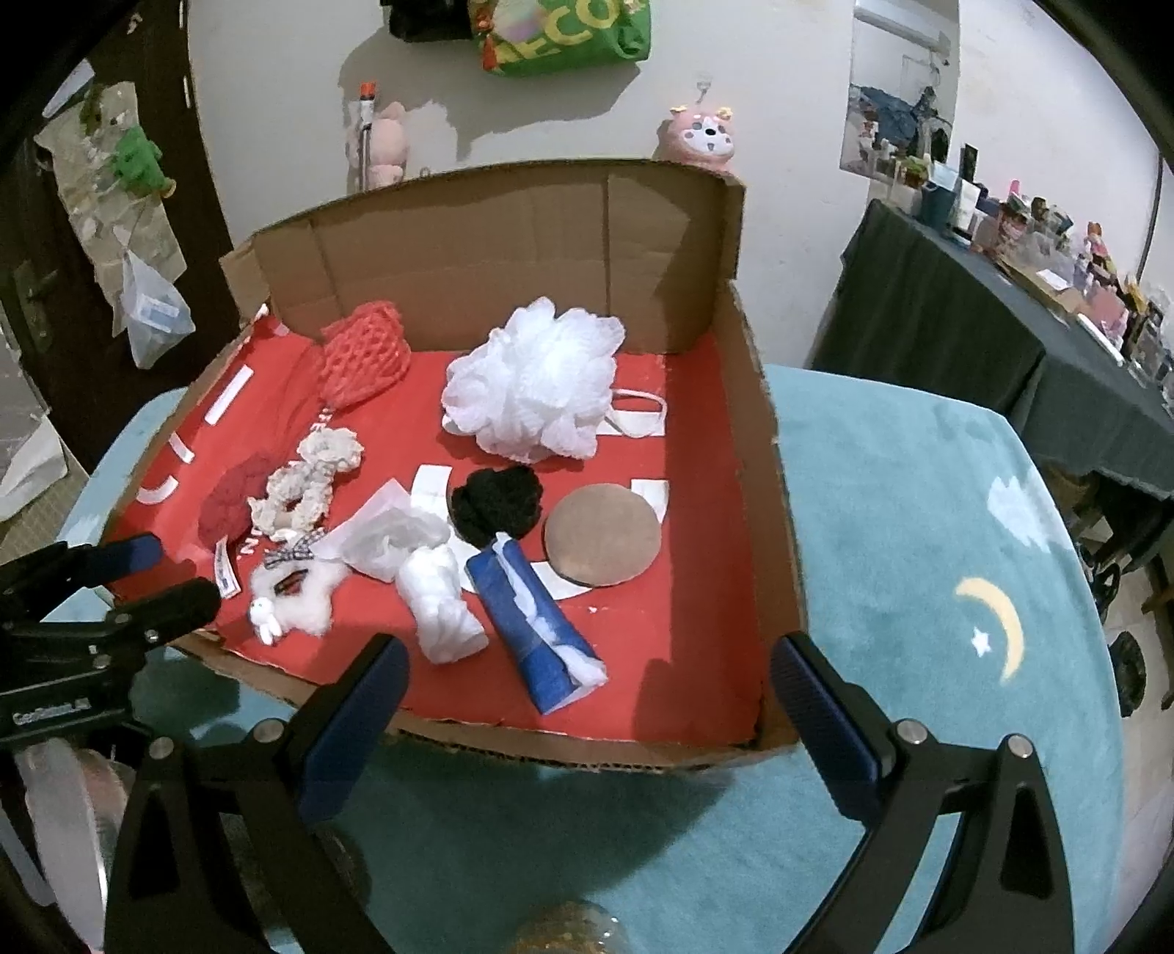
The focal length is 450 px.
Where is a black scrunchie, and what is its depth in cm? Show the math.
Location: (499, 501)
Edges: (451, 516), (541, 494)
Size in pixels = √((541 − 451)² + (516 − 494)²) = 93 px
Physical size ≈ 4.3 cm
Distance from the camera = focal length × physical size ÷ size in pixels = 450 × 4.3 ÷ 93 = 20.8 cm
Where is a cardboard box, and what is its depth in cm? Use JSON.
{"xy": [637, 240], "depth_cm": 23.6}
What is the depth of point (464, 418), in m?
0.22
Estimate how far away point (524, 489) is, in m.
0.19
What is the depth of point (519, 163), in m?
0.20
